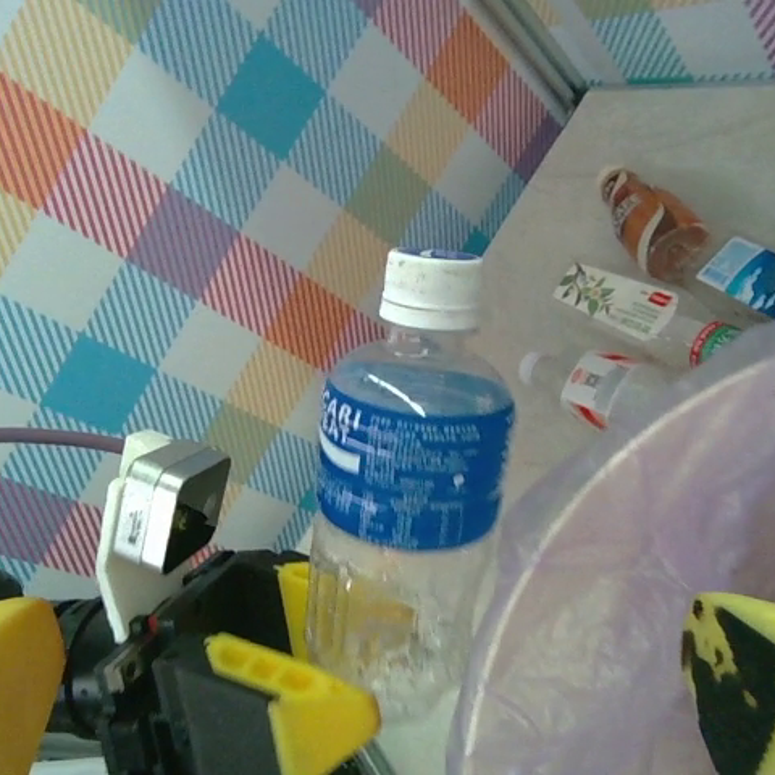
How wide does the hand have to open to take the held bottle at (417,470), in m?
0.060

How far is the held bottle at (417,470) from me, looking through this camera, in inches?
7.3

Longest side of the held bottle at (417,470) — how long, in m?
0.157

